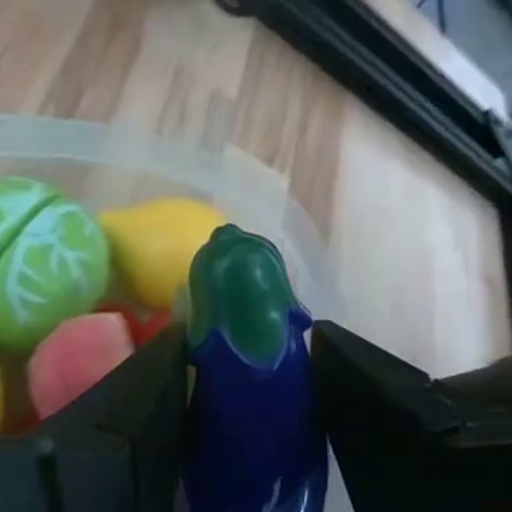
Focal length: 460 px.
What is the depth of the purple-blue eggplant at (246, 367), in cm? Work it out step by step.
Real size: about 2.2 cm
Edge pixels: (195, 367), (310, 367)
Size in the image = 310 - 195 = 115 px
Distance from the camera = focal length * real size / size in the image = 460 * 2.2 / 115 = 8.8 cm
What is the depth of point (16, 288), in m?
0.12
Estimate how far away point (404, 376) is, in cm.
7.5
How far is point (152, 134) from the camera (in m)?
0.22
